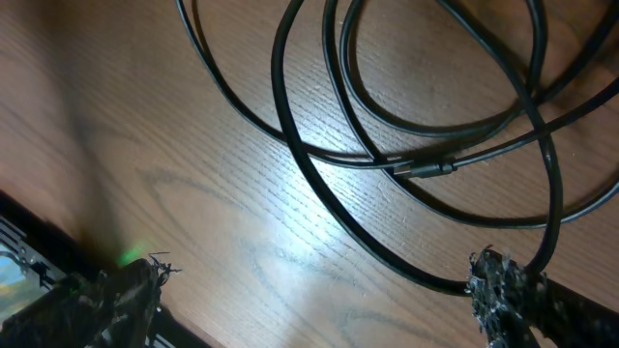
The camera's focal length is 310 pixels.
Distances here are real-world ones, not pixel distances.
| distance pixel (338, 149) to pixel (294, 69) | 58 mm |
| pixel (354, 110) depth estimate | 193 mm |
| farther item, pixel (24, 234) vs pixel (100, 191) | pixel (24, 234) |
